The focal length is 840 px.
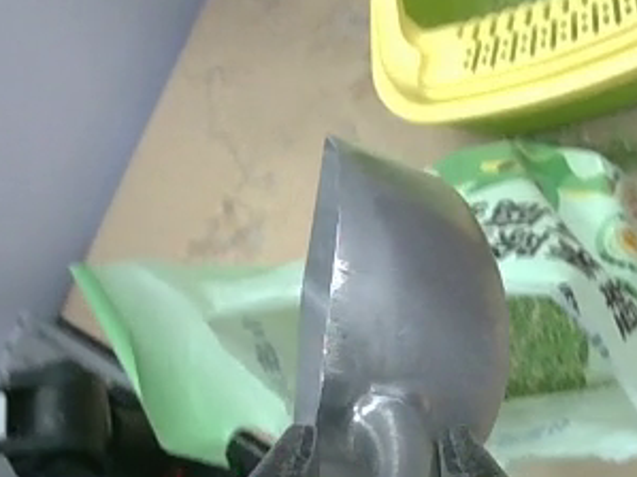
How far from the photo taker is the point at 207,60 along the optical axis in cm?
89.4

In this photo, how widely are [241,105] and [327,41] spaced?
0.348ft

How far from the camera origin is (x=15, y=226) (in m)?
0.884

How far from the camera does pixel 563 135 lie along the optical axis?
0.580 m

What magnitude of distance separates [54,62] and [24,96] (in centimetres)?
4.6

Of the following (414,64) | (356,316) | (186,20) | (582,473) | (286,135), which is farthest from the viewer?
(186,20)

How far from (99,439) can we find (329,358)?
19.98 inches

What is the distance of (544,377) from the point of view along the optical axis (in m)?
0.316

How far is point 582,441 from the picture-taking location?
12.22 inches

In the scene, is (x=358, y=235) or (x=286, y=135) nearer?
(x=358, y=235)

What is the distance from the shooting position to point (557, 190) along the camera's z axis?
0.446 meters

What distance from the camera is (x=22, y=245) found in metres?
0.893

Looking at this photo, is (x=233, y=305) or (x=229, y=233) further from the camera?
(x=229, y=233)

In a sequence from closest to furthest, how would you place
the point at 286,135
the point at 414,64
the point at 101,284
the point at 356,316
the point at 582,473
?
1. the point at 356,316
2. the point at 101,284
3. the point at 582,473
4. the point at 414,64
5. the point at 286,135

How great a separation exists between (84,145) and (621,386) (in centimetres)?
72.5

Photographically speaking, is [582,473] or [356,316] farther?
[582,473]

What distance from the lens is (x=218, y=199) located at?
0.802 meters

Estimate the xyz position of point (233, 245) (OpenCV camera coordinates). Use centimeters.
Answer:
(-7.5, 0.9, 76.5)

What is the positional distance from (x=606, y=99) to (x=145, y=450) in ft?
1.404

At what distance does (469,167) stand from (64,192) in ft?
1.894

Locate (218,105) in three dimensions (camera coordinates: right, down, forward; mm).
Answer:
(-96, -128, 855)

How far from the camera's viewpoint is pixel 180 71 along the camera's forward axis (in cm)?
91.9

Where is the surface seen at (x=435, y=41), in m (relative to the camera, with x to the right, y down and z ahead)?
(0.077, -0.127, 0.562)
